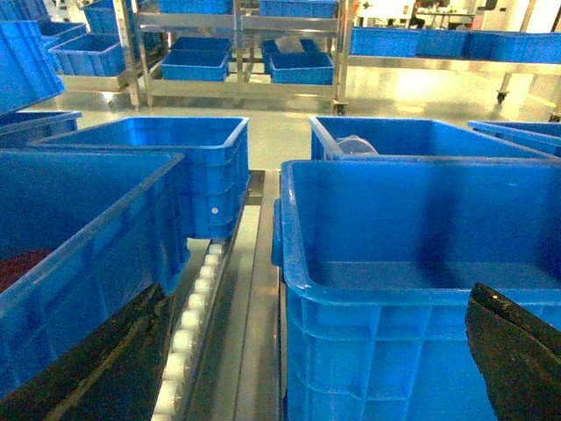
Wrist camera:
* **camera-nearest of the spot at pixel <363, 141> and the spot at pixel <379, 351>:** the spot at pixel <379, 351>
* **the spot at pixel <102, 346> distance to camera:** 7 cm
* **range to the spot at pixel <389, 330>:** 21 cm
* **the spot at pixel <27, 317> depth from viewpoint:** 22 cm
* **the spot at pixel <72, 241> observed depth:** 26 cm
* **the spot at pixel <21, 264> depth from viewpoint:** 48 cm
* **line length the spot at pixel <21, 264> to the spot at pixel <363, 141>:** 63 cm
